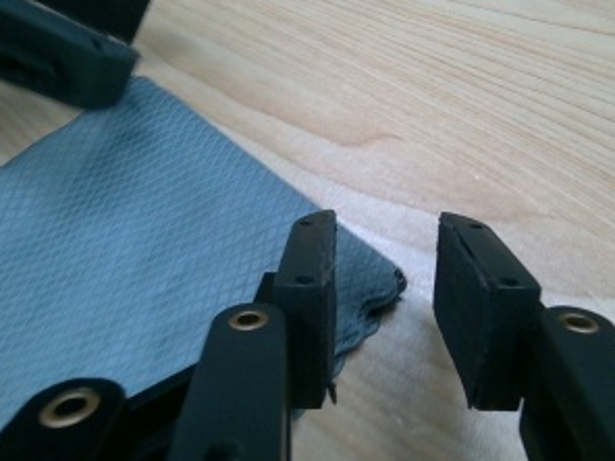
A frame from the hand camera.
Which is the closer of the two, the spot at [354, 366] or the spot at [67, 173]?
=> the spot at [354, 366]
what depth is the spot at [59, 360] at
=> 10.6cm
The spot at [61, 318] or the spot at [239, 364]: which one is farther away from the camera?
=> the spot at [61, 318]
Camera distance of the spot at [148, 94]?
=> 16.1cm
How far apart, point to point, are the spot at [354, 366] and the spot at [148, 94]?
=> 11.5cm
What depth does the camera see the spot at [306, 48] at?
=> 18.0cm
